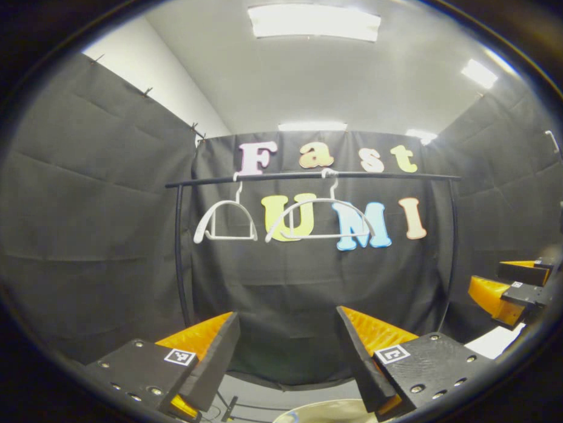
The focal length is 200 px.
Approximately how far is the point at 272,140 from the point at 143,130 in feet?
3.12

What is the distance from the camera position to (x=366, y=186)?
1.07 metres

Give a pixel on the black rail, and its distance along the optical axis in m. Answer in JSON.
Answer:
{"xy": [316, 175], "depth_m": 0.559}

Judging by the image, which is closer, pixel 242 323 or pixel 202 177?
pixel 242 323

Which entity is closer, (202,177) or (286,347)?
(286,347)

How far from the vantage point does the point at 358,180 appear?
1102 millimetres

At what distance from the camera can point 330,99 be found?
2.11 m

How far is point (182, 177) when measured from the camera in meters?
1.31

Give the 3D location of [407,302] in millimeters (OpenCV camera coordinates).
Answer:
(718, 585, 809)

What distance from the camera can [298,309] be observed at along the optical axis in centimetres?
89.9

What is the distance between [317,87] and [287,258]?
2.31 metres

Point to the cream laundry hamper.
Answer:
[310, 413]

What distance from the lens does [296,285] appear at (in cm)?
94.9

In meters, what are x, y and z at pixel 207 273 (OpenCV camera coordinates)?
(-0.440, 0.417, 1.047)

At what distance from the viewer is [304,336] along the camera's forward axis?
83.6 cm

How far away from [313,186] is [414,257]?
0.78 meters

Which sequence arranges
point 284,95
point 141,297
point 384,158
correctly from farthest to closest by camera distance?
point 284,95
point 384,158
point 141,297

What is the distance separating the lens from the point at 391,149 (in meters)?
1.15

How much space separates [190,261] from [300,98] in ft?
8.33
